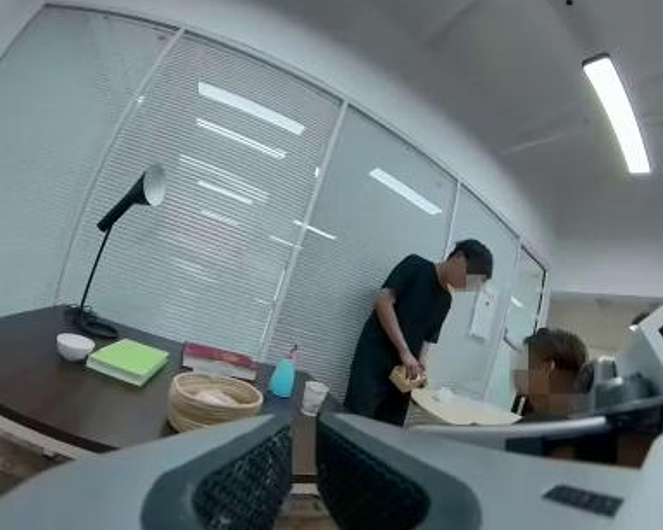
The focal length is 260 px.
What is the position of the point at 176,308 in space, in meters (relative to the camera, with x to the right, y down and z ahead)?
(-0.716, 0.192, 1.072)

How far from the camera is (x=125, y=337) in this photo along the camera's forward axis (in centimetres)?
76.7

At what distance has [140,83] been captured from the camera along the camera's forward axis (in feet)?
3.325

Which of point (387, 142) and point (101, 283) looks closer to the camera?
point (101, 283)

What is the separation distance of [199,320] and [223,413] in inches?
32.45

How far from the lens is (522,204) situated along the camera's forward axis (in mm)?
2571

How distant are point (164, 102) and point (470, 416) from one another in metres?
2.319

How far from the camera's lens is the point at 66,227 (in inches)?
33.72

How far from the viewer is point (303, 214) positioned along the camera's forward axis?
54.95 inches

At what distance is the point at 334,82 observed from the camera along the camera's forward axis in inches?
61.08

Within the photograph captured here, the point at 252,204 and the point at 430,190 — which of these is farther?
the point at 430,190

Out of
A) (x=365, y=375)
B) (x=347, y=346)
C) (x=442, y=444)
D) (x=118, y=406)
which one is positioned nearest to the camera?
(x=442, y=444)

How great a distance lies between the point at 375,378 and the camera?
1262mm

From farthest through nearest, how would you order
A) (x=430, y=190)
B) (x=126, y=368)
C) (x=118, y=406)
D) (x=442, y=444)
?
(x=430, y=190) → (x=126, y=368) → (x=118, y=406) → (x=442, y=444)

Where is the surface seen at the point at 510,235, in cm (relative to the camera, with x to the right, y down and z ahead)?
(177.8, -31.8, 237.8)

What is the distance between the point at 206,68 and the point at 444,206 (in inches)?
71.21

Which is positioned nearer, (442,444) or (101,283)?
(442,444)

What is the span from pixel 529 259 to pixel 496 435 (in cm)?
339.7

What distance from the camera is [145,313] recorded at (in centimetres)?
100.1

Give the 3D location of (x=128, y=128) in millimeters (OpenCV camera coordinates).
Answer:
(-974, -706, 1002)

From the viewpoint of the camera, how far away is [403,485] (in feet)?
0.188

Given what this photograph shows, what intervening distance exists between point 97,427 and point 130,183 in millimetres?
1130

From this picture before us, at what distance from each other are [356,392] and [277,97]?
169.4cm
